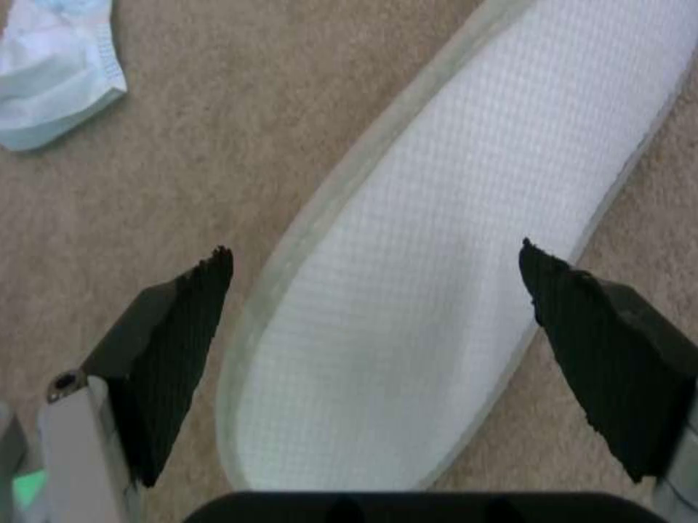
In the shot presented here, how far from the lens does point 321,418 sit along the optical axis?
0.139 meters

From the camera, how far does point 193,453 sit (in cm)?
20.6

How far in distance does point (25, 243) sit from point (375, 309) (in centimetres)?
27.1

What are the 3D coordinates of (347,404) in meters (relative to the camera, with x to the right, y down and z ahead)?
(-0.001, 0.042, 0.140)

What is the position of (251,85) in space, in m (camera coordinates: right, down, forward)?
(-0.064, -0.086, 0.228)

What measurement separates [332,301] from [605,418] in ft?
0.272

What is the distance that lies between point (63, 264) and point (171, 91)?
11.7 cm

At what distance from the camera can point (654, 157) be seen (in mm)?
174

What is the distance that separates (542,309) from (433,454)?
0.075 m

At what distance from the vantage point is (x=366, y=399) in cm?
14.1

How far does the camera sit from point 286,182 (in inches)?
8.46

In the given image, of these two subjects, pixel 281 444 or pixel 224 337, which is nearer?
pixel 281 444

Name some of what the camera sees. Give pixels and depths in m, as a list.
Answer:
- slipper [435, 290]: 0.137 m

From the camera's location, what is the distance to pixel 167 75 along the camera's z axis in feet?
0.798

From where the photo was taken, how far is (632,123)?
0.150m

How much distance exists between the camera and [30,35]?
0.785 ft

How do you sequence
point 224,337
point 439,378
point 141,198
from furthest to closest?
point 141,198
point 224,337
point 439,378

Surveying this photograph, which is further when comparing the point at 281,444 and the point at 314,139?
the point at 314,139
